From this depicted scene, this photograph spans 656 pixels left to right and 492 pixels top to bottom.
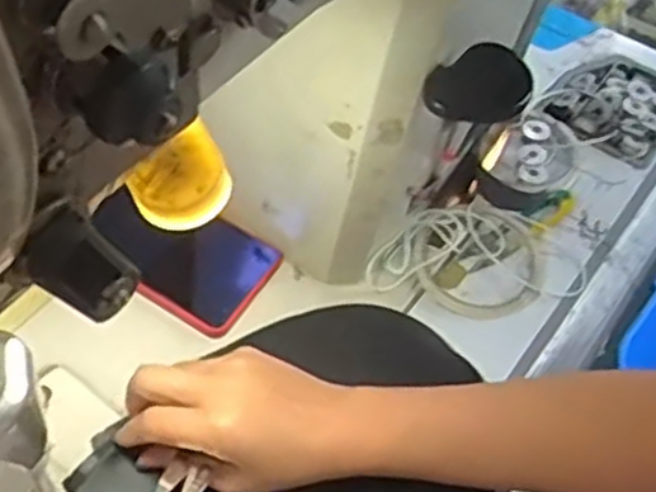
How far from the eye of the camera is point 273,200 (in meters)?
0.592

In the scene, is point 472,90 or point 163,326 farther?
point 163,326

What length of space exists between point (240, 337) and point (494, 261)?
7.38 inches

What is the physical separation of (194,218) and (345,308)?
0.956 feet

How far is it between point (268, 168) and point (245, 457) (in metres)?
0.181

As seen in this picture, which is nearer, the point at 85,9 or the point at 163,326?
the point at 85,9

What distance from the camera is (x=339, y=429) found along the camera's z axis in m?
0.492

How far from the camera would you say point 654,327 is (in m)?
1.271

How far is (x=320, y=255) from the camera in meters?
0.610

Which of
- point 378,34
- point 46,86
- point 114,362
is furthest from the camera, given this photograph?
point 114,362

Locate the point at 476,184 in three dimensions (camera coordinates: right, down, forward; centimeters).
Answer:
(10.9, -4.5, 66.9)

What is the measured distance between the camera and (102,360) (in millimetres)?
569

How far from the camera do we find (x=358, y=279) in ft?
2.017

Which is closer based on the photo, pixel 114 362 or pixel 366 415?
pixel 366 415

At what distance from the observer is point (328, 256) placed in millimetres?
608

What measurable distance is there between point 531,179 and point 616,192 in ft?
0.213

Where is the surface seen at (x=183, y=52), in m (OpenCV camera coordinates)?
(-0.041, -0.055, 0.260)

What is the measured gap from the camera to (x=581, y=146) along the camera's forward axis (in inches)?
28.00

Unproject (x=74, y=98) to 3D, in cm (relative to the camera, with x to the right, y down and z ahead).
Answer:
(-5.8, -3.4, 20.9)

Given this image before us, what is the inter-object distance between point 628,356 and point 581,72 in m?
0.607

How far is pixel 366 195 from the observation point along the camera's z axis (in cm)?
53.7

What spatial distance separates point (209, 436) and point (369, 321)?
15.9cm

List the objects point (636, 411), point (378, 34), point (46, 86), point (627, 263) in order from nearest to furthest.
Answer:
point (46, 86), point (378, 34), point (636, 411), point (627, 263)
